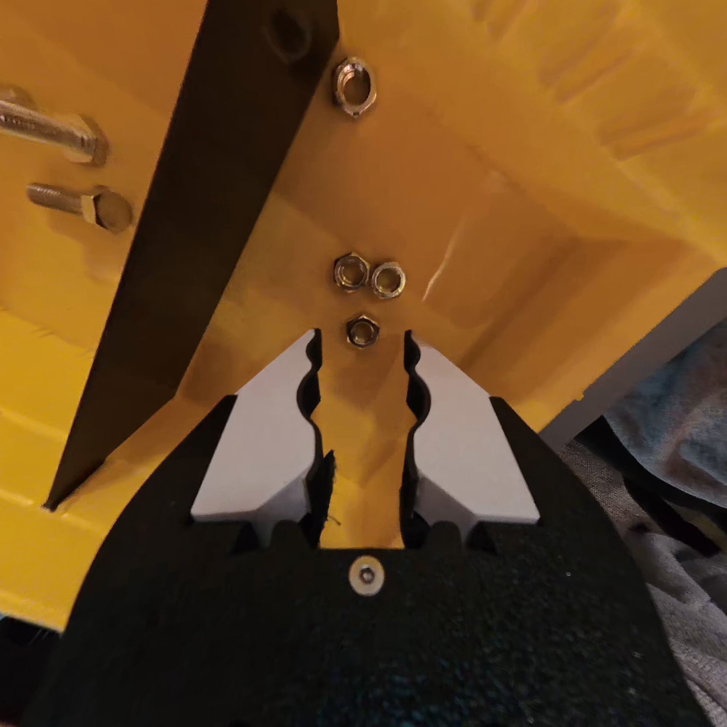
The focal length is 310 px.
the divider at (220,220) camera depth (millimetres): 107
Distance (the bin at (511,220), the divider at (220,220)) (millimetres): 121
farther item, the bin at (511,220) vs the spot at (548,144): bin at (511,220)
depth difference (the nut at (362,330) farther than the spot at (457,63)) (millimetres): 65
the spot at (164,370) depth value (millimetres): 137
camera-to-spot at (616,187) distance (millimetres): 96
